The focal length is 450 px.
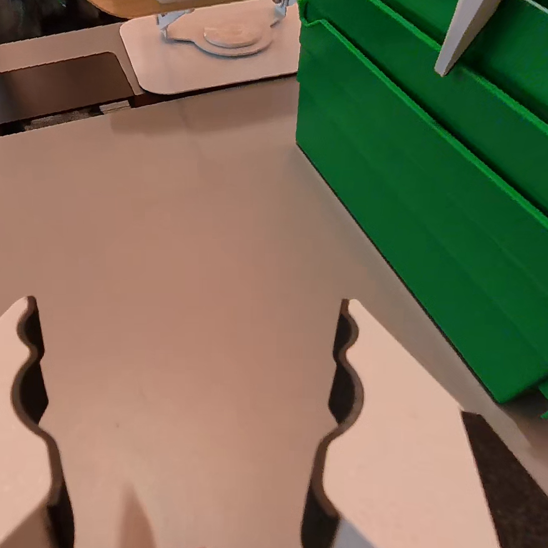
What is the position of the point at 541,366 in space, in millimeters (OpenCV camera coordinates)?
(121, 47, 233)

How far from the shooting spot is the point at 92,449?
8.59 inches

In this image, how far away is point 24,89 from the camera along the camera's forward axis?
17.46 inches

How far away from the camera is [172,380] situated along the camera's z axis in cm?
25.3

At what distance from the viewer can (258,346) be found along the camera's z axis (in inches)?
10.92

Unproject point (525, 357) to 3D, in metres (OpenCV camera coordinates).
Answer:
(0.118, 0.045, 0.242)

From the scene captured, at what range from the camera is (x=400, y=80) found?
0.281 m

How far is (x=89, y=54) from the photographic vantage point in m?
0.497

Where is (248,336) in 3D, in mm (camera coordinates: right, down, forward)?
(-19, 42, 281)

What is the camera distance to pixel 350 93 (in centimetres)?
32.1

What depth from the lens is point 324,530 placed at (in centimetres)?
6.9

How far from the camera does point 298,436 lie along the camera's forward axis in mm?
242
